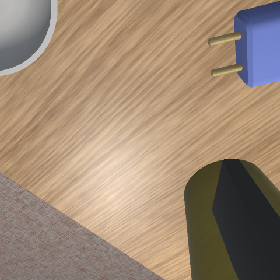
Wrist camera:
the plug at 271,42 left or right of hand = right
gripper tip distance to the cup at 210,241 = 12 centimetres
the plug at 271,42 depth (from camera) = 18 centimetres
